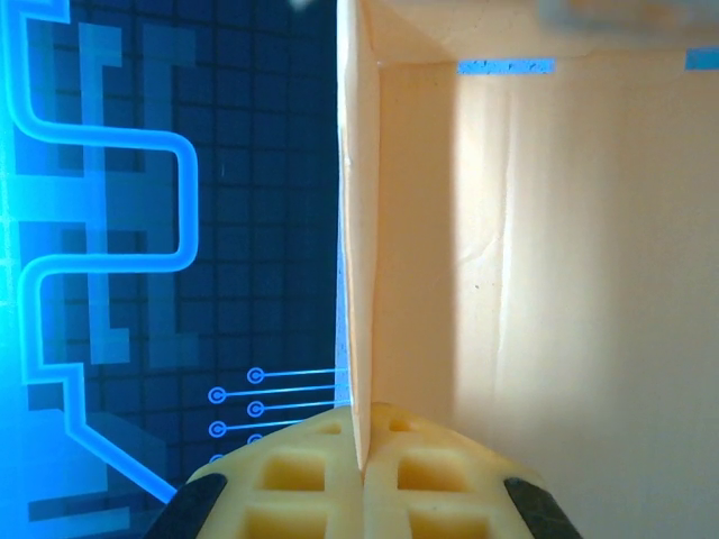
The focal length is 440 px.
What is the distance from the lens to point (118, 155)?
0.400m

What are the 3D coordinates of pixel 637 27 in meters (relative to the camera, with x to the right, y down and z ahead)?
(0.060, -0.052, 0.094)

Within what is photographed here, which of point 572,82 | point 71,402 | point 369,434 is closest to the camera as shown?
point 369,434

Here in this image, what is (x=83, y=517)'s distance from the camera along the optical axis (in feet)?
1.398

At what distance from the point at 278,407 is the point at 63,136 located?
330mm

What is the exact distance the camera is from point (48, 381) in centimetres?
40.3

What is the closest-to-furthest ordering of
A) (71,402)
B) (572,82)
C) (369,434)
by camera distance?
(369,434) → (572,82) → (71,402)

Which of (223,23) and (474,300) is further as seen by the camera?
(223,23)

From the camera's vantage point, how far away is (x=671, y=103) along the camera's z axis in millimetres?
94

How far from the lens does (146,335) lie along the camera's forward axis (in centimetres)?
42.3

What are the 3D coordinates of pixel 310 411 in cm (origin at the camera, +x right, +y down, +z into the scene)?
(-5.4, 15.7, 48.0)

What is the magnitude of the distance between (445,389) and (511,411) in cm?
1.7

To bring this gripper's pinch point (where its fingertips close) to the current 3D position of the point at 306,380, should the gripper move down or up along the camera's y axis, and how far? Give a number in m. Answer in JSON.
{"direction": "down", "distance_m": 0.086}

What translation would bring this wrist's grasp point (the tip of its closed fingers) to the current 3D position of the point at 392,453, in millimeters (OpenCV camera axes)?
(4, -4, -21)

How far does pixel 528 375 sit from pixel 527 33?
7.7 cm

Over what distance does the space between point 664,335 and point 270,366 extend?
40.9cm

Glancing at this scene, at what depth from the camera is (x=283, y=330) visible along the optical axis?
46.1cm

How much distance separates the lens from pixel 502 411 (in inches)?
4.09

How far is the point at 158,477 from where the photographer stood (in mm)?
442

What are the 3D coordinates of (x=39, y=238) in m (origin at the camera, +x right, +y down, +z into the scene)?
(-0.287, -0.027, 0.389)

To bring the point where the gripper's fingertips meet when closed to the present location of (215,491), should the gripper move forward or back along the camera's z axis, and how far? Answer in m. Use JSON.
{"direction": "back", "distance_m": 0.033}

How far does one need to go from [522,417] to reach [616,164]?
0.204 feet

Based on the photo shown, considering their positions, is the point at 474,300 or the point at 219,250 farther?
the point at 219,250

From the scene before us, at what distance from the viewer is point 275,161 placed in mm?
440

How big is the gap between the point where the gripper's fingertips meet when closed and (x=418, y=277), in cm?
3.5

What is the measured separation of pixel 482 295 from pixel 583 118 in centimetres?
4.6

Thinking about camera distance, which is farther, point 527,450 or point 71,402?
point 71,402
